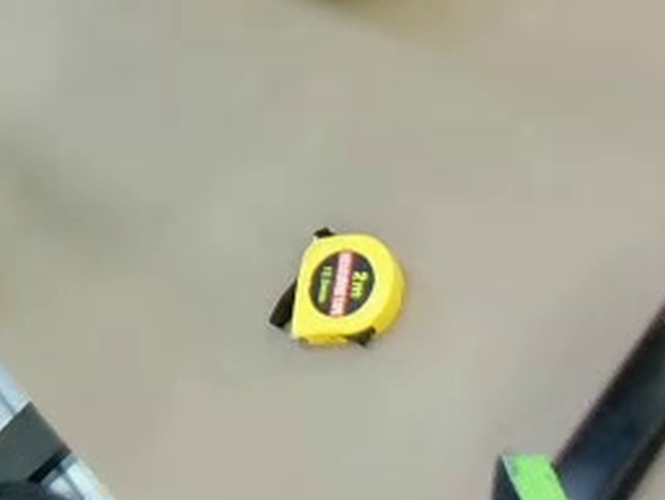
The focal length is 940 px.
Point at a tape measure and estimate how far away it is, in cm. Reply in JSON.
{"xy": [345, 299], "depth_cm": 49.7}
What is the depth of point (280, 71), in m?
0.628
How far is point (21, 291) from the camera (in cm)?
66.1
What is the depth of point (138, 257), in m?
0.618
